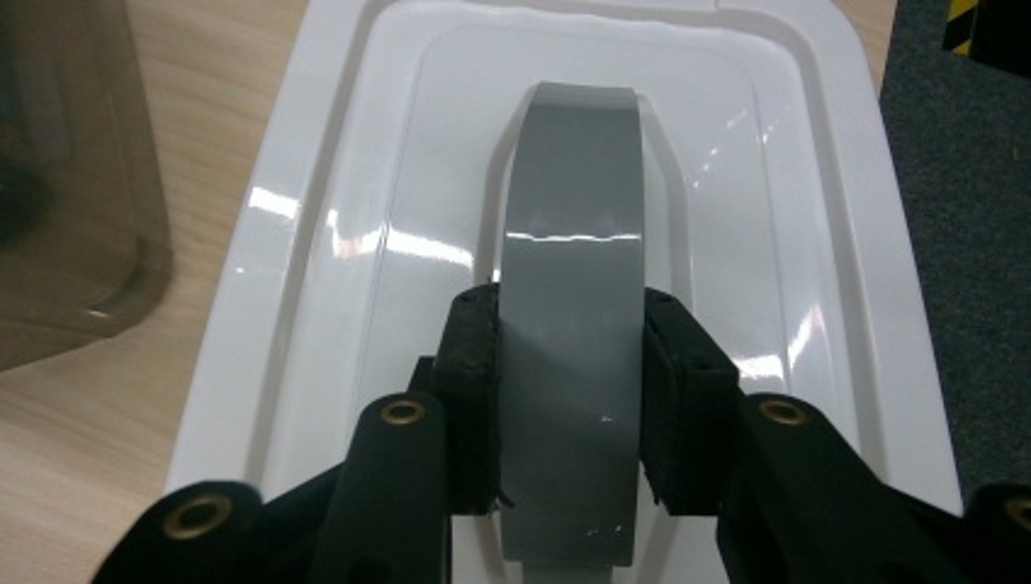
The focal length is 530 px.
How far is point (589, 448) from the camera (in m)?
0.088
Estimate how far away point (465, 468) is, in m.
0.075
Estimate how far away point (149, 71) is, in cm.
22.1
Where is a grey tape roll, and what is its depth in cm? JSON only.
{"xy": [570, 310], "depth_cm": 8.8}
